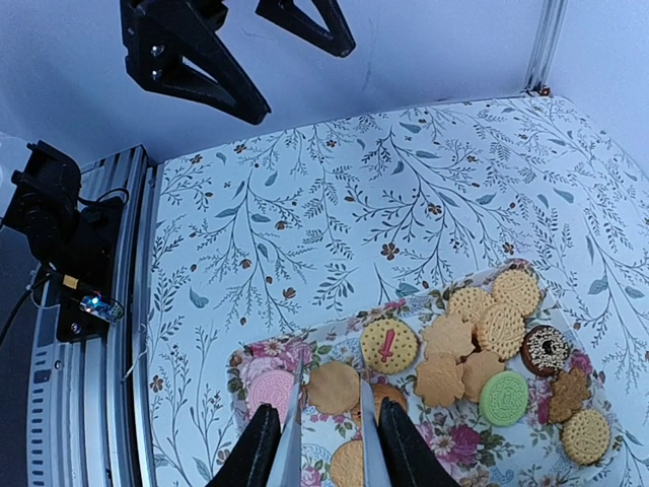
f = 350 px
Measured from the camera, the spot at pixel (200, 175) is 42.3 cm away.
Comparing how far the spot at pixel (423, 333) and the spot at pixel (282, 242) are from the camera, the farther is the spot at pixel (282, 242).
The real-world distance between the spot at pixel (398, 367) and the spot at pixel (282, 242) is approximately 16.8 cm.
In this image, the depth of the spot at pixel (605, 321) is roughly 26.1 cm.
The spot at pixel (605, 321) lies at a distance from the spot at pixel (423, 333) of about 19.9 cm.
